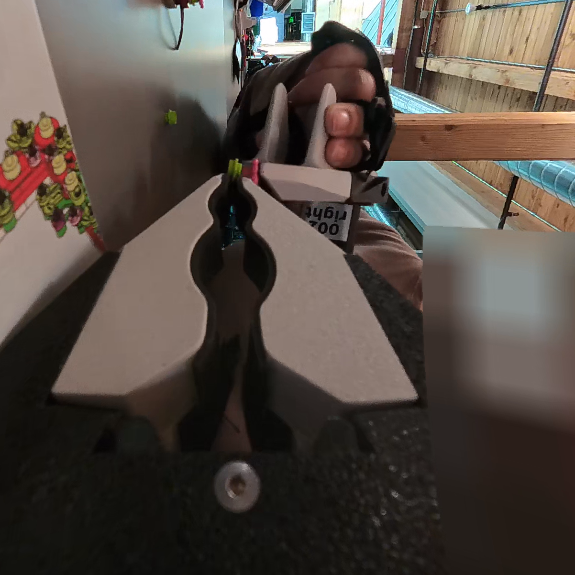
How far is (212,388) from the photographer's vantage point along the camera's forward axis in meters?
0.237

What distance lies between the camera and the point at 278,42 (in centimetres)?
451.0

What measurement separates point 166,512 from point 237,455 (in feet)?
0.036

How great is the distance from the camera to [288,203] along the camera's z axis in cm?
29.0

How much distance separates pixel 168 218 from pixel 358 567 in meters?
0.083

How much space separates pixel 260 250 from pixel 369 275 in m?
0.027

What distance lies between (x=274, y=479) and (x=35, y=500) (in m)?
0.030

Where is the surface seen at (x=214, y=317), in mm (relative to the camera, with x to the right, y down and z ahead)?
(-16, 6, 79)

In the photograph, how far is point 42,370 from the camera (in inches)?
2.59

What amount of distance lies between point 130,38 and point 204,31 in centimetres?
21.2

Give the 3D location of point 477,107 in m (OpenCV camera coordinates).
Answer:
(2.250, -2.205, 4.721)

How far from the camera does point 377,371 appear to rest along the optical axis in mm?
75

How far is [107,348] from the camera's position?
7.1 centimetres

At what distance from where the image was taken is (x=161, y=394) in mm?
68

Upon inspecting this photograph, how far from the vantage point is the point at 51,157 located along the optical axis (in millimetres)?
78

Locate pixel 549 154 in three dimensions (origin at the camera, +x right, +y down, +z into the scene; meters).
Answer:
(1.108, -0.589, 1.764)

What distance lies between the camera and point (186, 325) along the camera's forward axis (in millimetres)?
77
